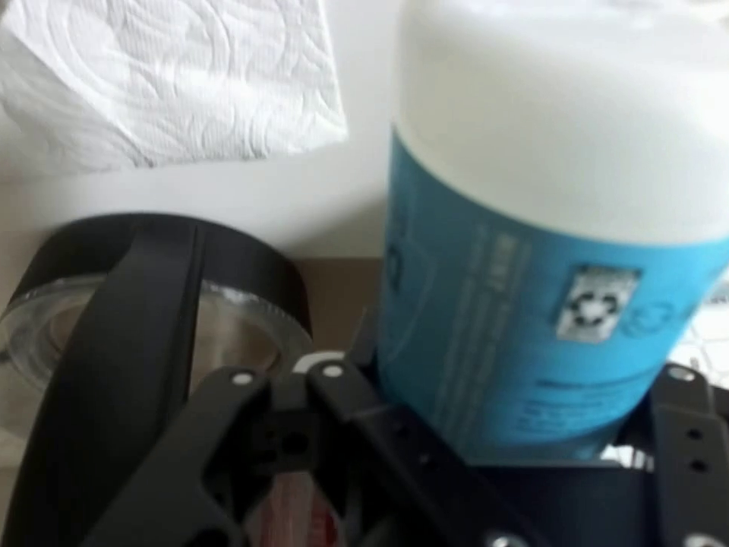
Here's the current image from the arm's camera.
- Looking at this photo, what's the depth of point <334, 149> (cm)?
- Close to 24.1 centimetres.
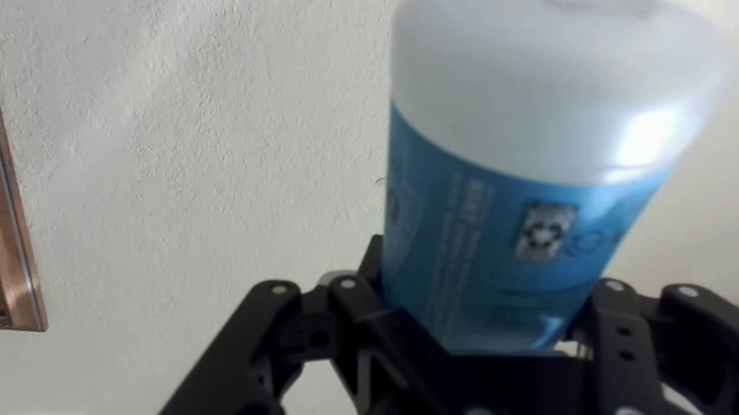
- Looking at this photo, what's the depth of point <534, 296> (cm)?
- Close to 10.3 centimetres.
